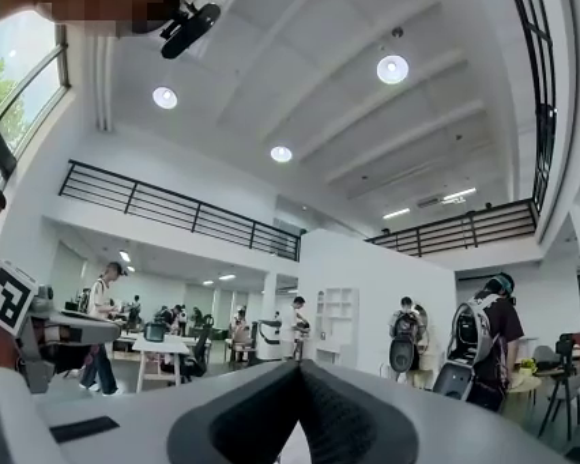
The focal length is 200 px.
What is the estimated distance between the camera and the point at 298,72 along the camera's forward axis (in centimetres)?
389.4

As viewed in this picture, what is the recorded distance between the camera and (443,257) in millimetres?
3994

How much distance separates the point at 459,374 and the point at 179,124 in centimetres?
646.2

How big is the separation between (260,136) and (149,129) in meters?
2.775

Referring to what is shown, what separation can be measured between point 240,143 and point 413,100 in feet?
14.534

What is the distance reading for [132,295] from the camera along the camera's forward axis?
17.138 feet

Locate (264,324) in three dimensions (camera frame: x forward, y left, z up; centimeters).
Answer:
(397.6, 53.7, -189.1)

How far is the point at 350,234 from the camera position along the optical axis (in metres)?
7.775

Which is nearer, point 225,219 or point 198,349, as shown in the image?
point 198,349

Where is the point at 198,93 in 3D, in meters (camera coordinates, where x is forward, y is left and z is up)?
(4.239, 2.112, 3.232)

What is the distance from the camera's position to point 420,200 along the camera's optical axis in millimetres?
6902

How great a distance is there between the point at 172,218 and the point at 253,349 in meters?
3.258

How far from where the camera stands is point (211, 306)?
20.735ft

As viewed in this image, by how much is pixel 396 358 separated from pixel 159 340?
9.759ft

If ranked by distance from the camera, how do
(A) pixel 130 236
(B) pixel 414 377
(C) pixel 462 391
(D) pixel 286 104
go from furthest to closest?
1. (D) pixel 286 104
2. (A) pixel 130 236
3. (B) pixel 414 377
4. (C) pixel 462 391

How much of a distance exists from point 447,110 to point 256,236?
5651mm

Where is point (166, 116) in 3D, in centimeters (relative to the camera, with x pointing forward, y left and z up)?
(444.1, 297.9, 286.9)

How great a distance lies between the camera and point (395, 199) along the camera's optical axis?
713.1 cm

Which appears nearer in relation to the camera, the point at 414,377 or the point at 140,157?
the point at 414,377

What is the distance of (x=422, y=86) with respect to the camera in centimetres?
367.6

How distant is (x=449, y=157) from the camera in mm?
4990

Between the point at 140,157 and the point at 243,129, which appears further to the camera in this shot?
the point at 243,129

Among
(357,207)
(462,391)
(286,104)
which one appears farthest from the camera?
(357,207)
